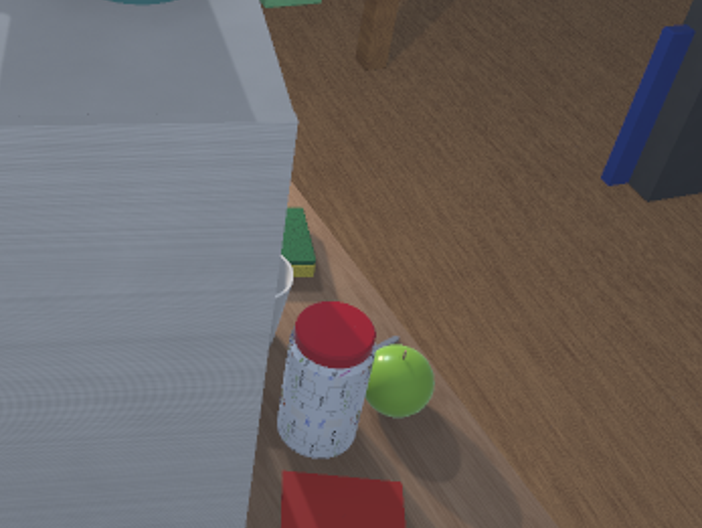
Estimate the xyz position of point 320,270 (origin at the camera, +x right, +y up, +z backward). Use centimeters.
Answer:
(-3.5, -0.7, -101.2)

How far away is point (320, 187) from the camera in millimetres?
2601

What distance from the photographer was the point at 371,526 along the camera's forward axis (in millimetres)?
775

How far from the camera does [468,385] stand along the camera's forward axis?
2.12 m

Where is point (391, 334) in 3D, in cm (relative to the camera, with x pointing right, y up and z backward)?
(4.1, -7.5, -95.4)

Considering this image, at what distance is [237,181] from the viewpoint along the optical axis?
0.38 meters

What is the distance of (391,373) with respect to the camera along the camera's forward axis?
833mm

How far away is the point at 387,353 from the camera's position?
84.9 centimetres

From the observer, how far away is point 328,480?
2.633ft

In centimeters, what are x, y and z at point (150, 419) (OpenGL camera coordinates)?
(-11.0, -8.6, -47.9)

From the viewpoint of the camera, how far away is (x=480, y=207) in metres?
2.64

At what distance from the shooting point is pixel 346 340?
29.30 inches
